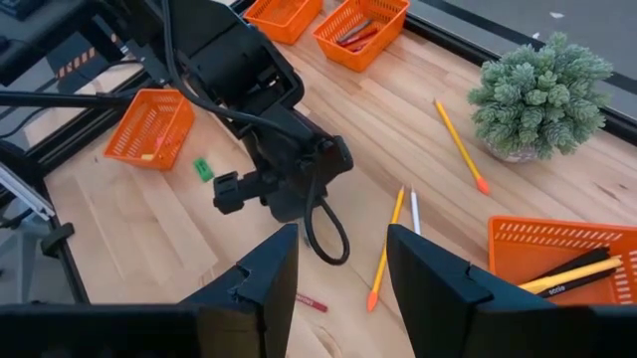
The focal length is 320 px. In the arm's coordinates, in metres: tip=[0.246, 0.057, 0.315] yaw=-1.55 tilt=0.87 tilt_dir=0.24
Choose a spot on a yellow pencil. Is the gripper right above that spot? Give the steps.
Yellow pencil: pixel (372, 298)
Where the gripper would land: (390, 317)
Offset right in the picture: about -0.021 m
Offset up in the picture: about 0.021 m
Picture right, in the arm's axes = (cos(yaw), sin(yaw)) = (cos(-1.55), sin(-1.55)) = (0.021, -1.000)
Picture up, in the arm's axes = (-sin(yaw), cos(yaw)) = (1.000, 0.021)
Move = offset right * picture right + offset up * picture up = -0.021 * (0.021, -1.000) + 0.021 * (1.000, 0.021) = (0.021, 0.021) m
Target = tip + move = (0.246, 0.057) + (0.021, 0.021) = (0.267, 0.078) m
Distance to move = sqrt(0.021^2 + 0.021^2) = 0.030 m
Lined up (within 0.02 m)? 0.030 >= 0.02, so no
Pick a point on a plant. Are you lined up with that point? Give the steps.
Plant: pixel (535, 97)
Where the gripper would land: (390, 317)
Offset right in the picture: about 0.181 m
Offset up in the picture: about 0.206 m
Picture right, in the arm's axes = (cos(yaw), sin(yaw)) = (cos(-1.55), sin(-1.55)) = (0.021, -1.000)
Picture up, in the arm's axes = (-sin(yaw), cos(yaw)) = (1.000, 0.021)
Move = offset right * picture right + offset up * picture up = 0.181 * (0.021, -1.000) + 0.206 * (1.000, 0.021) = (0.210, -0.177) m
Target = tip + move = (0.246, 0.057) + (0.210, -0.177) = (0.456, -0.120) m
Distance to move = sqrt(0.210^2 + (-0.177)^2) = 0.275 m
Lined up (within 0.02 m)? 0.275 >= 0.02, so no
